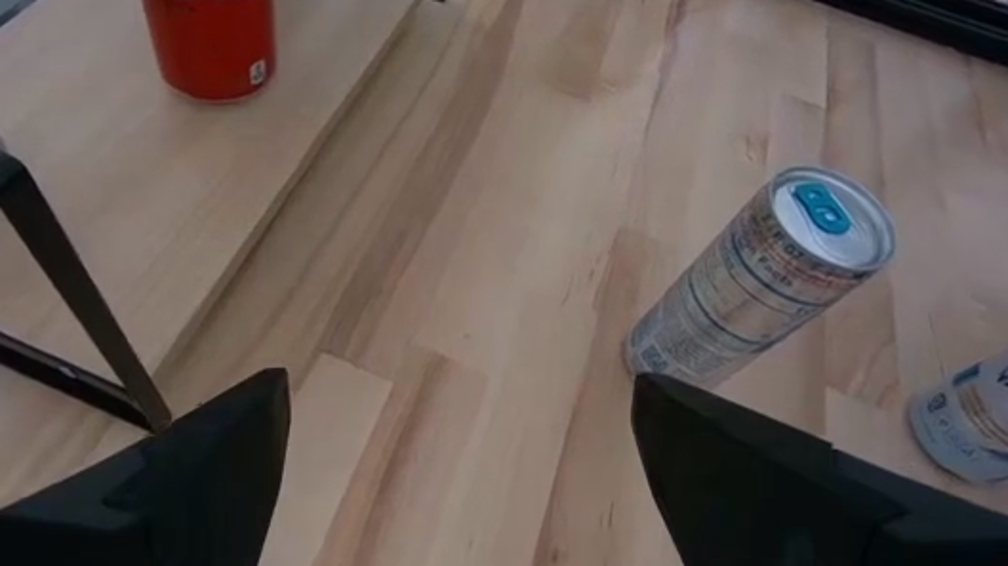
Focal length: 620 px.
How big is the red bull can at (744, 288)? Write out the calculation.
Real span ≈ 13.6 cm
Endpoints: (640, 372), (868, 190)
Apparent span = √((868 − 640)² + (372 − 190)²) = 292 px
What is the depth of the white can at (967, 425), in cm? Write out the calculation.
Real span ≈ 6.2 cm
Endpoints: (967, 368), (967, 479)
Apparent span = 479 − 368 = 111 px
Distance from the camera = focal length × real span / apparent span = 620 × 6.2 / 111 = 34.6 cm
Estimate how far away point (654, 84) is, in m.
0.492
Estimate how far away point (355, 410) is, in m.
0.314
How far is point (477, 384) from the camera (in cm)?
33.3
